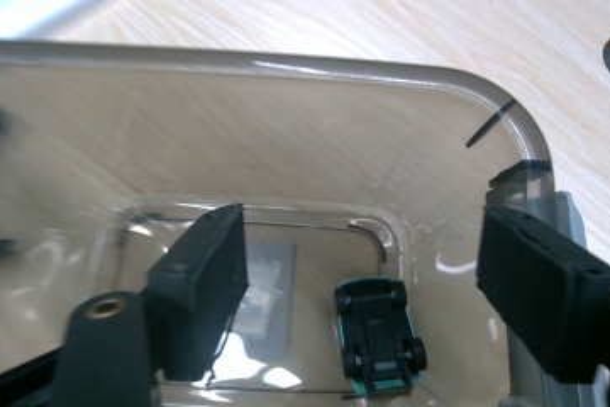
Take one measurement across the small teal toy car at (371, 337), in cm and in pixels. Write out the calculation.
True size ≈ 3.8 cm
Edges: (339, 342), (413, 331)
Size in the image = sqrt((413 - 339)^2 + (342 - 331)^2) = 75 px
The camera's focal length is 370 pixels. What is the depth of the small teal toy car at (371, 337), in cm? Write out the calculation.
Depth = focal length * true size / size in the image = 370 * 3.8 / 75 = 18.7 cm
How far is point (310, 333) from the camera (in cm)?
22.7
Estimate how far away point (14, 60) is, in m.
0.124
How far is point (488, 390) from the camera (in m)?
0.222
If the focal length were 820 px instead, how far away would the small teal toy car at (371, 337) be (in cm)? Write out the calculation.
Depth = focal length * true size / size in the image = 820 * 3.8 / 75 = 41.5 cm
